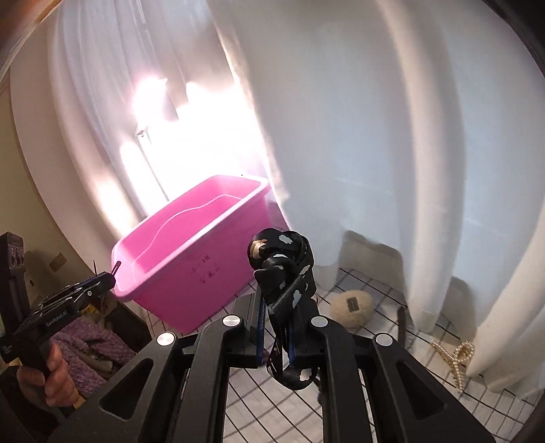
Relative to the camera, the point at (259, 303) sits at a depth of 0.095 metres.
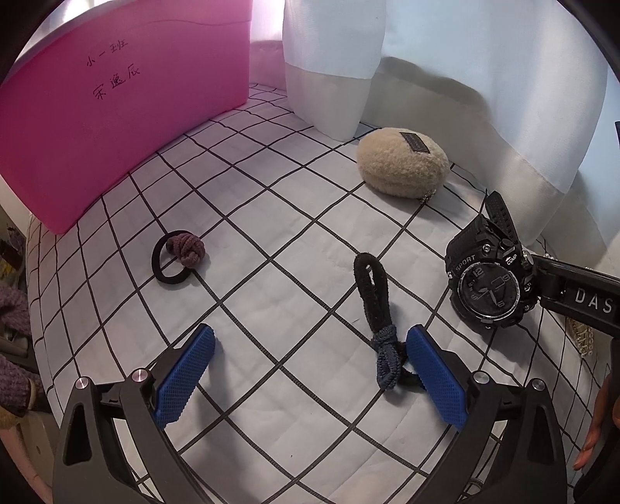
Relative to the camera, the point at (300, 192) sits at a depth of 0.170 metres.
